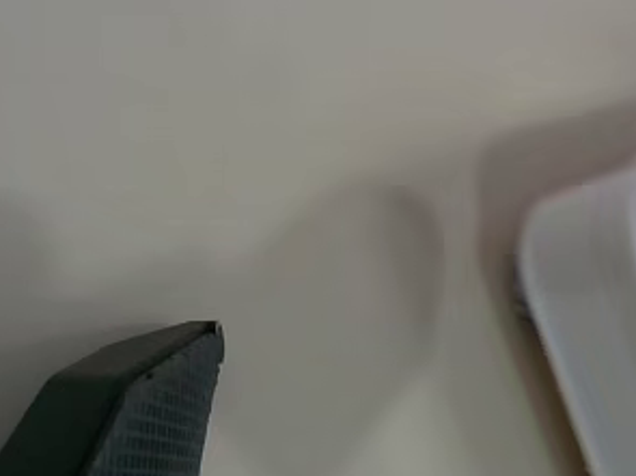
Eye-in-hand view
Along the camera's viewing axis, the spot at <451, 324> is 14 cm out.
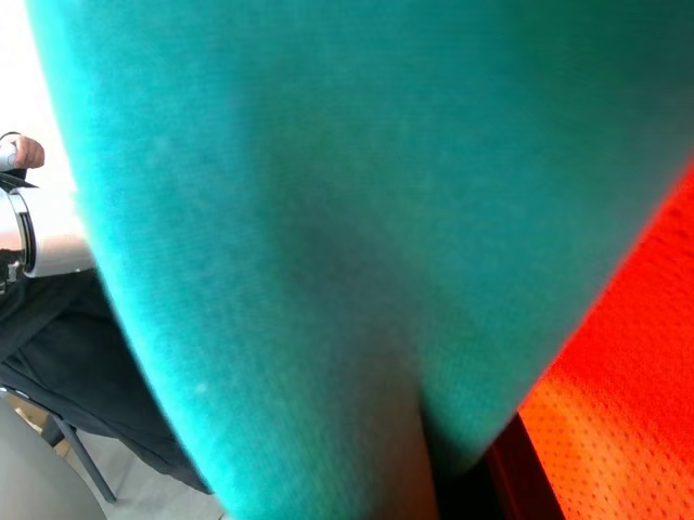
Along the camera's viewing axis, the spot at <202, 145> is 5 cm out.
